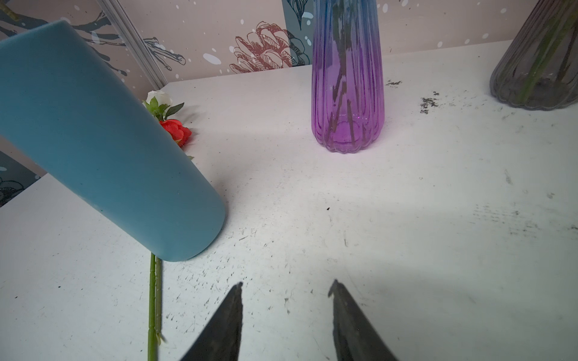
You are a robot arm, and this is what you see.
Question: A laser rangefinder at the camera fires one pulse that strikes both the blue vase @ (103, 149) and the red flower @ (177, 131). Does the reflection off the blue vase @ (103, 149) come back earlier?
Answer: yes

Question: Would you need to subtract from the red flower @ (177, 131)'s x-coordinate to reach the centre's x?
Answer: no

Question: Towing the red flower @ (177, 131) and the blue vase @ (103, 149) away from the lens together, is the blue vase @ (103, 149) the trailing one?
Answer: yes

